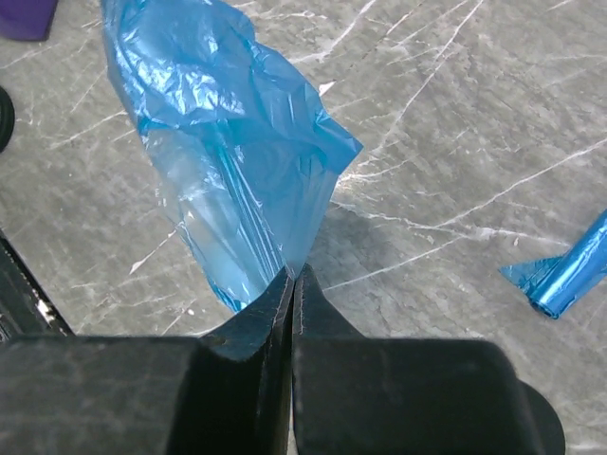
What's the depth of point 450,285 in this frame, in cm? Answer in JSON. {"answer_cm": 38.4}
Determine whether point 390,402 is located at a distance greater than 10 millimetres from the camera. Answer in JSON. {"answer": true}
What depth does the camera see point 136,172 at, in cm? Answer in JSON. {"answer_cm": 44.9}
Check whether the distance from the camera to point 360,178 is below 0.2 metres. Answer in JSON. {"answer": false}
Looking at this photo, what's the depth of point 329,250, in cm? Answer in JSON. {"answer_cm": 40.6}
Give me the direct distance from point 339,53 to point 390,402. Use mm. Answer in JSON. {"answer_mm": 444}
